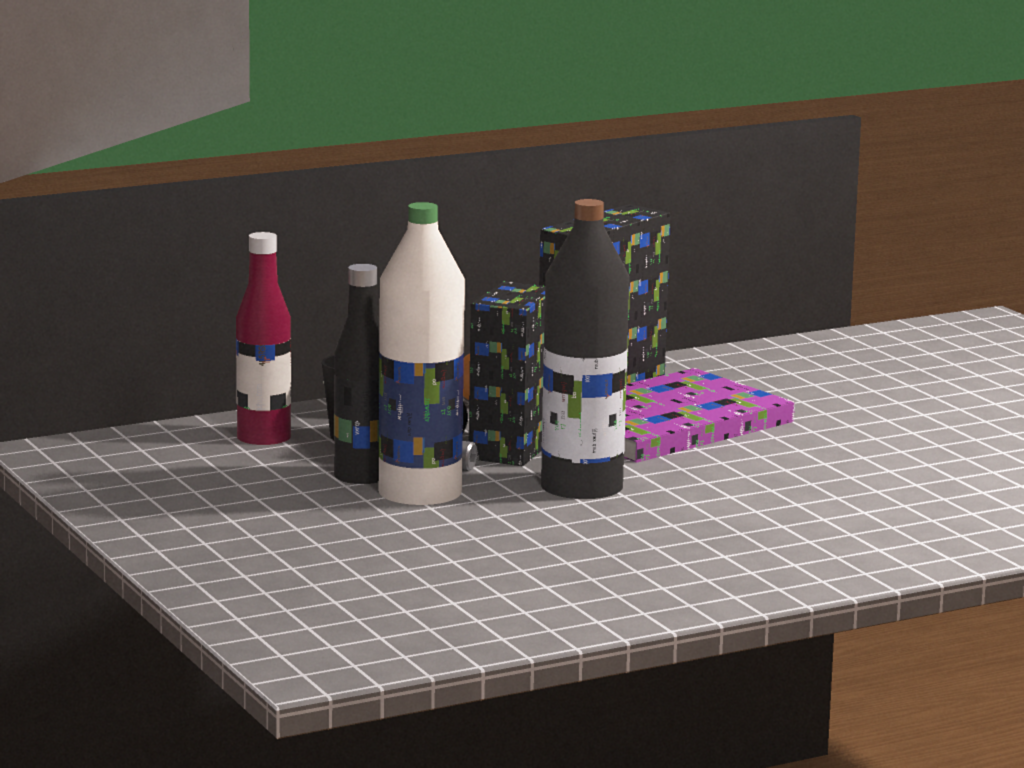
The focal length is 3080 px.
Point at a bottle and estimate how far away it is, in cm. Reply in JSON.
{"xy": [585, 362], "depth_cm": 320.1}
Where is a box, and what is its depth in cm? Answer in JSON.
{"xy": [507, 373], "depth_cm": 332.0}
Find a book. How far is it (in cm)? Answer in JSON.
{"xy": [695, 413], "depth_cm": 345.8}
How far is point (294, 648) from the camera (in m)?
2.833
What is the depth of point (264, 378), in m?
3.377
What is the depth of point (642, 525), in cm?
317.1
